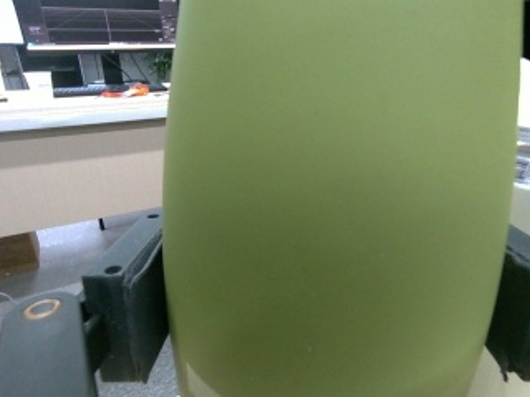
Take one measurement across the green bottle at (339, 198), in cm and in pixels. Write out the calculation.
Actual span ≈ 5.8 cm
Edges: (164, 198), (509, 198)
Span in the image = 509 - 164 = 345 px
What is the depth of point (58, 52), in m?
1.392
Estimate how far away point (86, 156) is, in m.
1.223
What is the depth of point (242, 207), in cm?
5.5
